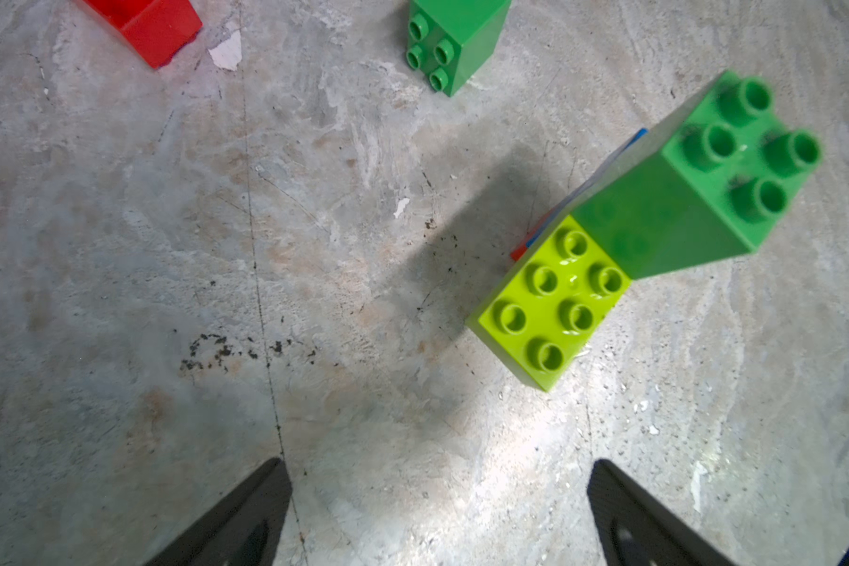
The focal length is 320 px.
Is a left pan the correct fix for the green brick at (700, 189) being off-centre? No
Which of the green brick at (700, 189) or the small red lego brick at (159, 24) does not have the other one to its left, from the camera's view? The small red lego brick
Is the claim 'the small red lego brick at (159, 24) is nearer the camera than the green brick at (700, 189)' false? Yes
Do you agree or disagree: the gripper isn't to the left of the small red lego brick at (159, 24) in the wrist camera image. Agree
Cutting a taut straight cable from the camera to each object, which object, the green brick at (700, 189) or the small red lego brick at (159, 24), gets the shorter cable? The green brick
